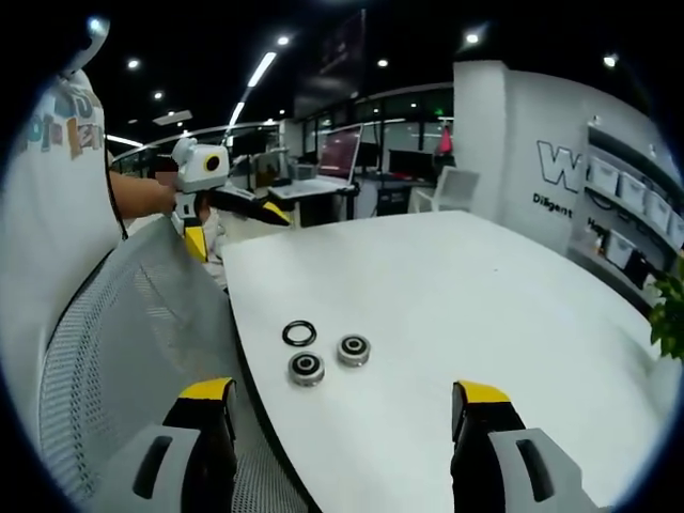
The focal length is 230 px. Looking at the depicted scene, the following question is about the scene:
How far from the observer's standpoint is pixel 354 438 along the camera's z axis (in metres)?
0.178

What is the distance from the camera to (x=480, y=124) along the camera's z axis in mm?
1642

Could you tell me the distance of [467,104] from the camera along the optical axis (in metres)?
1.664

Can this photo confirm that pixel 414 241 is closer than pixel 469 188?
Yes

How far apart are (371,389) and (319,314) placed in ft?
0.490

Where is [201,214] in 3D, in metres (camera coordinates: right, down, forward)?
(-0.230, -0.091, 0.302)

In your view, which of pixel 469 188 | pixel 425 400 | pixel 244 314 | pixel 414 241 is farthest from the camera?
pixel 469 188

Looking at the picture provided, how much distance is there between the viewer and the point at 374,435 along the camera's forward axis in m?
0.181

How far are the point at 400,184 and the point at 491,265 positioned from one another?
5.835ft

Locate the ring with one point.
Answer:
[300, 332]

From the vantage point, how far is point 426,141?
9.229 feet

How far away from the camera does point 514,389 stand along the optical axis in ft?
0.679

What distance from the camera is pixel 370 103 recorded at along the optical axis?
3.274 metres

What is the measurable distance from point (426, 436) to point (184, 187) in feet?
1.374

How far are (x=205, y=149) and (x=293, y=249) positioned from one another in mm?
346

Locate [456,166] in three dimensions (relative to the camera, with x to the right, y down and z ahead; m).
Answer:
(1.224, -1.146, 2.062)

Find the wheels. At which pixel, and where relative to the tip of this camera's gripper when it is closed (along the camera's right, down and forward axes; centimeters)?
(307, 369), offset (-4.6, 4.8, 10.8)

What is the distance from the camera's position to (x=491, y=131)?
157.8cm

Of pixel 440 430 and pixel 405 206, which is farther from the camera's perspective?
pixel 405 206
